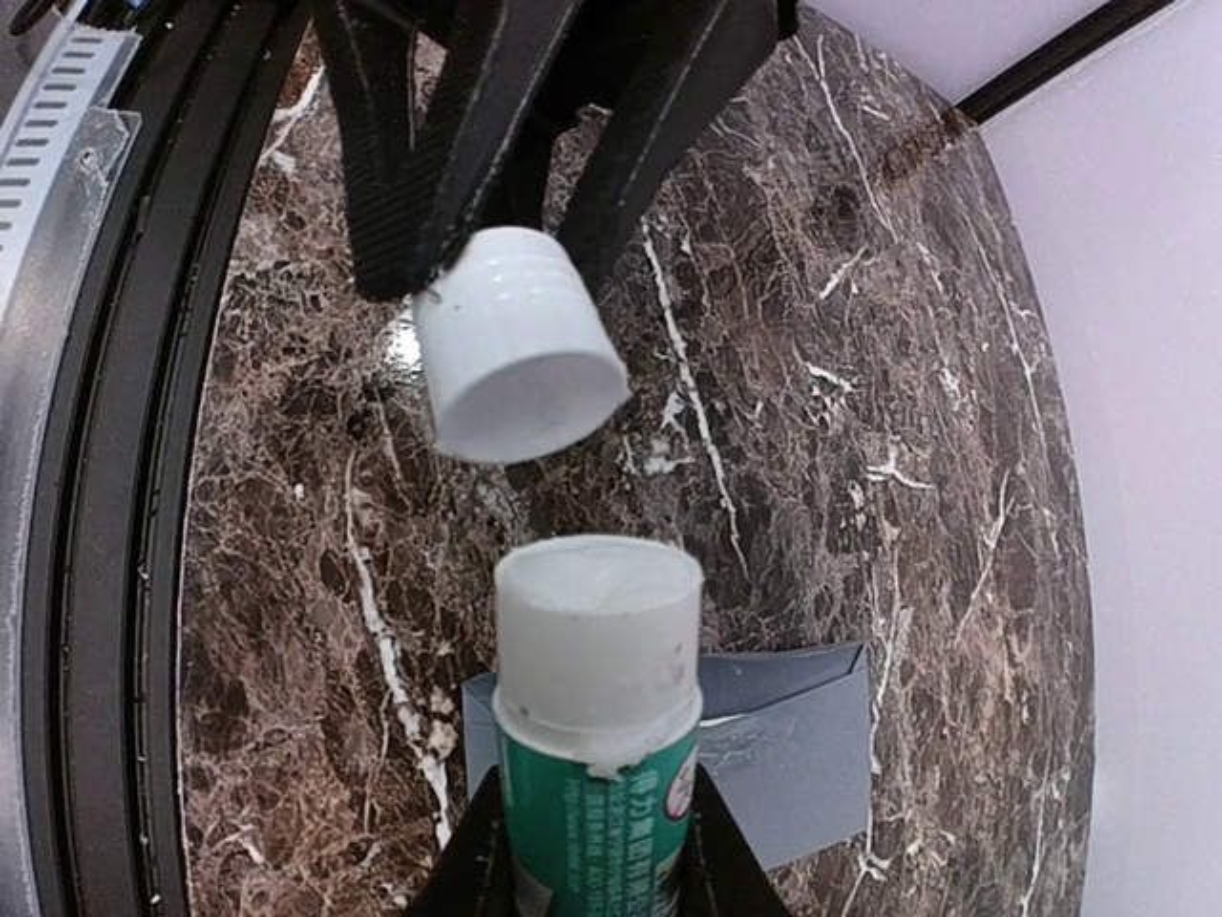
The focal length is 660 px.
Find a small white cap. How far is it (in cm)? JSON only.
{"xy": [524, 367], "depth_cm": 7.0}
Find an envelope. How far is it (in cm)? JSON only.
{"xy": [787, 715], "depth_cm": 28.6}
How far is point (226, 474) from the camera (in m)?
0.208
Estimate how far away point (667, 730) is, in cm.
6.0
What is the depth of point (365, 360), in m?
0.242
